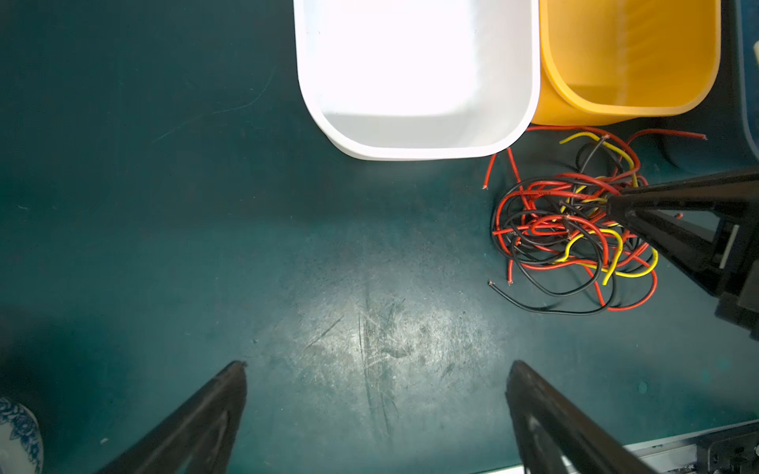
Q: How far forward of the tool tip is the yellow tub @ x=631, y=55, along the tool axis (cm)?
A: Roughly 24.4 cm
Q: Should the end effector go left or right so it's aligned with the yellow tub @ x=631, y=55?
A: Right
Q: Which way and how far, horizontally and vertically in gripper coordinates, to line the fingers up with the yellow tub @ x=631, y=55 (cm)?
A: Right by 26.1 cm, then up by 11.4 cm
